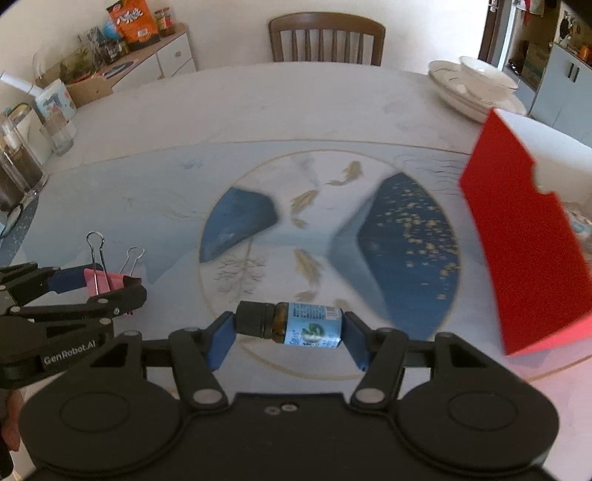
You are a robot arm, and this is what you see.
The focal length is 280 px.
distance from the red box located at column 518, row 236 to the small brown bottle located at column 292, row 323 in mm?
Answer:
Estimated: 196 millimetres.
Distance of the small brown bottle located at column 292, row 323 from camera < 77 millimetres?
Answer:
nope
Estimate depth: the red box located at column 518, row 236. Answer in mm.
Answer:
Its depth is about 169 millimetres.
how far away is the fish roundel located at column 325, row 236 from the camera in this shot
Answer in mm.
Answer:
The depth is 246 millimetres.
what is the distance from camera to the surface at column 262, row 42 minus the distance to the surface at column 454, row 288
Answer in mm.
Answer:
by 702 millimetres
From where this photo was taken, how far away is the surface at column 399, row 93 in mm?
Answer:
About 390 millimetres.
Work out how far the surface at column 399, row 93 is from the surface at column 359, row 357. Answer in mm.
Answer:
My estimate is 456 millimetres.
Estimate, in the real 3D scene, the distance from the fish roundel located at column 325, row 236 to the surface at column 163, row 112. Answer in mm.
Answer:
Best guess: 384 millimetres.
